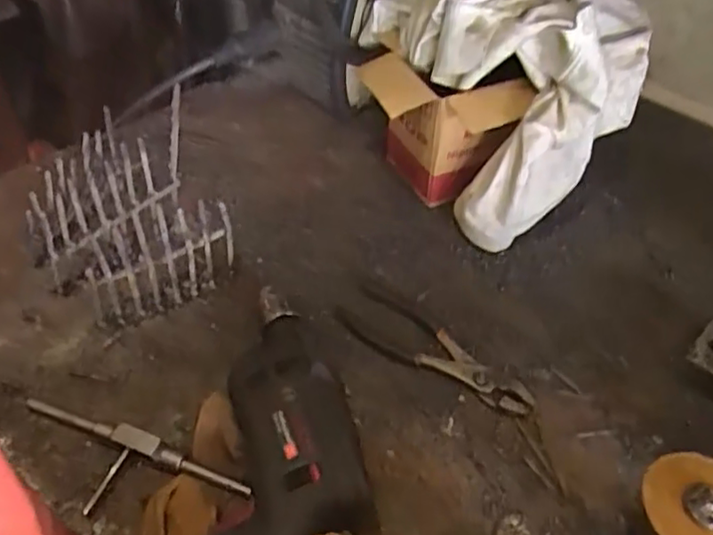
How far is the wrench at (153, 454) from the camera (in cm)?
49.7
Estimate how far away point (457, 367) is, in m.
0.604
